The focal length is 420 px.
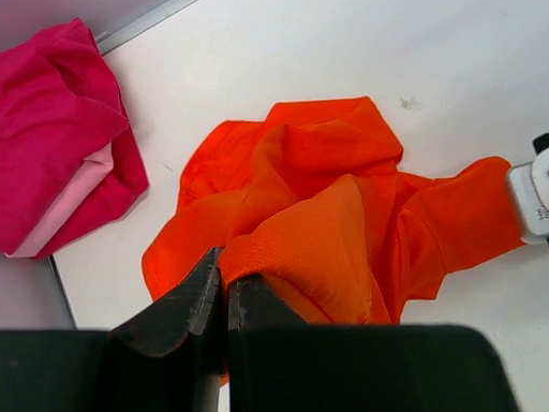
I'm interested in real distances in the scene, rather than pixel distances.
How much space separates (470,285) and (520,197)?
0.239m

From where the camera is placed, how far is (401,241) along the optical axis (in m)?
0.395

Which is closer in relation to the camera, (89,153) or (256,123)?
(89,153)

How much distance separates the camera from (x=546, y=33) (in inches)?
18.36

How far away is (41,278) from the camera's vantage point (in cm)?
53.1

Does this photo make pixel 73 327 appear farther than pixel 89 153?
Yes

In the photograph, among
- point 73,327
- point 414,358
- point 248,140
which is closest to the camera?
point 414,358

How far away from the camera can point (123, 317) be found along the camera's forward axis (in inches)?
19.89

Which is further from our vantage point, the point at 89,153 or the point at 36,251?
the point at 36,251

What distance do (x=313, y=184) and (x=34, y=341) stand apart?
0.390 m

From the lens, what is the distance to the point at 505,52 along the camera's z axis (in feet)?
1.545

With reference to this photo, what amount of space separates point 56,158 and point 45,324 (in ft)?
0.720

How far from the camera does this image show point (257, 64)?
1.702 feet

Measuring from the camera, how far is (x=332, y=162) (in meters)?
0.414

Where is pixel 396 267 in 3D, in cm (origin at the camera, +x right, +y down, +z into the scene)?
(11.1, 5.6, 39.1)

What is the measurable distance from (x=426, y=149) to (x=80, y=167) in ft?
1.269

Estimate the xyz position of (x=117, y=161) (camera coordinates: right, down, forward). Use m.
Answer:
(-0.195, -0.055, 0.509)

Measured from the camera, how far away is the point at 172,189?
516 mm

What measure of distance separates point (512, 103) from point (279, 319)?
0.473 metres

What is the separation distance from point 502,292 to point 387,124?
0.684 feet

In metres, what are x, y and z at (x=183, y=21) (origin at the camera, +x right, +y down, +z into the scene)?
(-0.119, -0.242, 0.545)

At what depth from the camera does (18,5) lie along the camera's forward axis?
466 mm

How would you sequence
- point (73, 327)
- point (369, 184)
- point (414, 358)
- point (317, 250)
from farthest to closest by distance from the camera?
1. point (73, 327)
2. point (369, 184)
3. point (317, 250)
4. point (414, 358)
